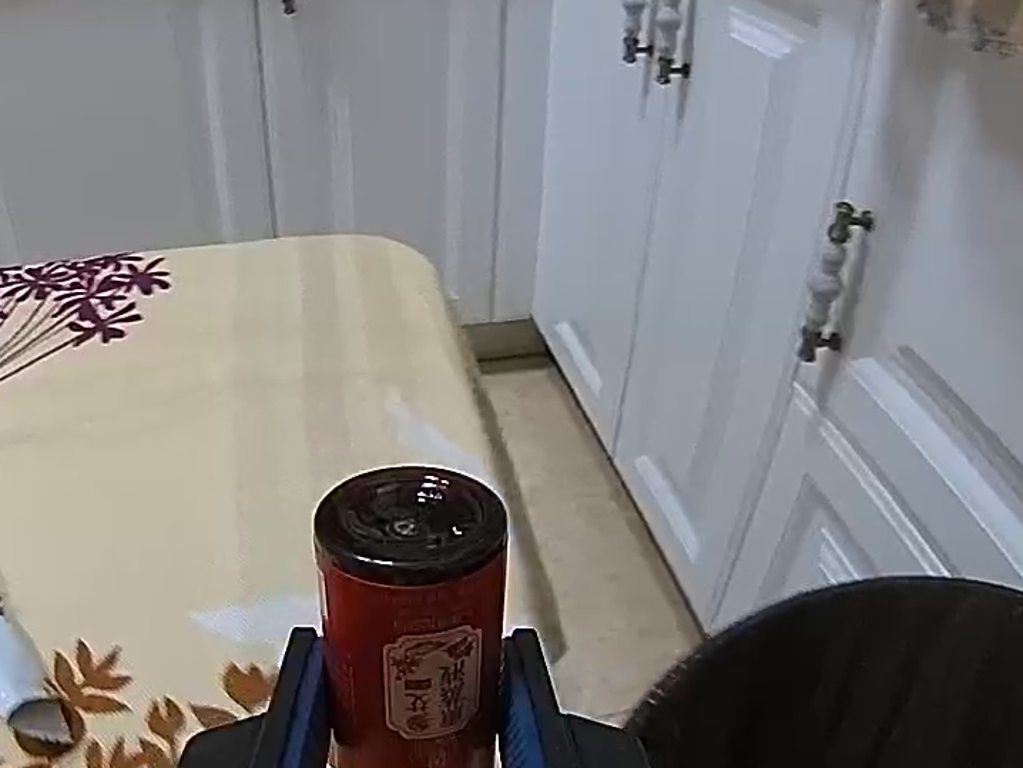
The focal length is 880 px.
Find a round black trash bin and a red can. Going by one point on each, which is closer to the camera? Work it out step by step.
Round black trash bin: pixel (979, 727), depth ≈ 28.6 cm
Red can: pixel (409, 540), depth ≈ 10.2 cm
Comparison: 10.2 < 28.6
Answer: red can
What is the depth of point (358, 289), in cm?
30.4
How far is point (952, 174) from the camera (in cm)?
41.5
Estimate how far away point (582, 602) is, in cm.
97.5
